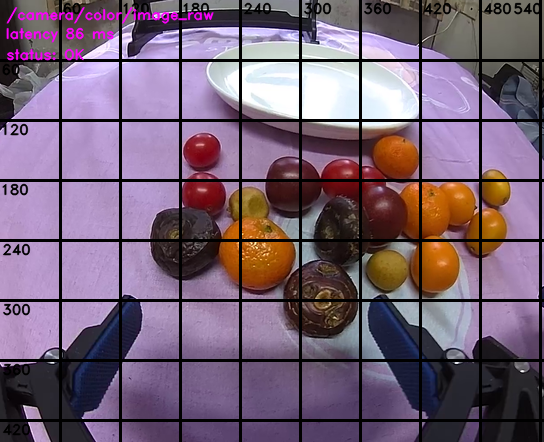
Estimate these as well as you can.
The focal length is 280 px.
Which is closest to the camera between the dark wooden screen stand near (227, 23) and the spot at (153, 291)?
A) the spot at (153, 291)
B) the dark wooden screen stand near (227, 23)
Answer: A) the spot at (153, 291)
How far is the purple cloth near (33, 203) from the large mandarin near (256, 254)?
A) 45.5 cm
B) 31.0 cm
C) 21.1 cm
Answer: C) 21.1 cm
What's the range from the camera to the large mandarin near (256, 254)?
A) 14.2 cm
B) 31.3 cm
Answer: A) 14.2 cm
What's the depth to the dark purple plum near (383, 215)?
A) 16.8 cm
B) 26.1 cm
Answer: A) 16.8 cm
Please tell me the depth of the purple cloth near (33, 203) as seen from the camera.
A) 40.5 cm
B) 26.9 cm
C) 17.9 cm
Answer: C) 17.9 cm
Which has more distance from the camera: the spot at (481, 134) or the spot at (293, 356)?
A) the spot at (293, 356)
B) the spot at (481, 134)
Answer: B) the spot at (481, 134)
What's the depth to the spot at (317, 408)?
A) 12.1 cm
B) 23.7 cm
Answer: A) 12.1 cm
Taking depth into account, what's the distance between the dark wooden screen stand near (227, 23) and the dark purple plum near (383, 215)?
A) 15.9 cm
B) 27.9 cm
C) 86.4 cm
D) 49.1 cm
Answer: D) 49.1 cm
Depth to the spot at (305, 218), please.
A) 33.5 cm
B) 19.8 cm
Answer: B) 19.8 cm
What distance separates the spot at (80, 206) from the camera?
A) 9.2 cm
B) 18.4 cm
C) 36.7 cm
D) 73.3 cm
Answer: B) 18.4 cm
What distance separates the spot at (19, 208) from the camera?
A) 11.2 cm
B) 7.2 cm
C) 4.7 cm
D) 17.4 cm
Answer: D) 17.4 cm
